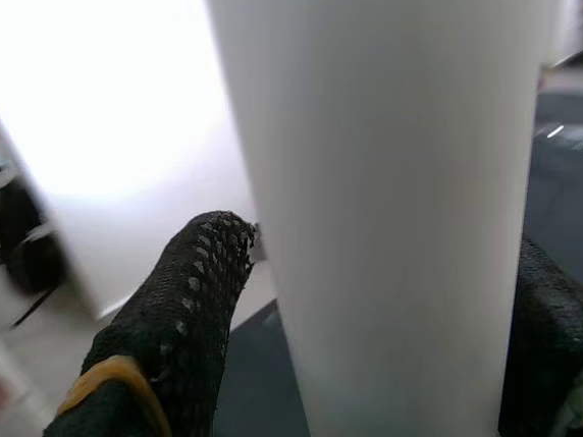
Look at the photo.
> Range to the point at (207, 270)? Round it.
7 cm
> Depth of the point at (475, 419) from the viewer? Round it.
6 cm
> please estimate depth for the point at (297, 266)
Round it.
6 cm
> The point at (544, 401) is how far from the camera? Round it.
6 cm
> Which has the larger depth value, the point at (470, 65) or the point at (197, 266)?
The point at (197, 266)
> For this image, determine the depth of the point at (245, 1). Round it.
5 cm
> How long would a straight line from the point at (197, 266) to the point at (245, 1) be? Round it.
4 cm
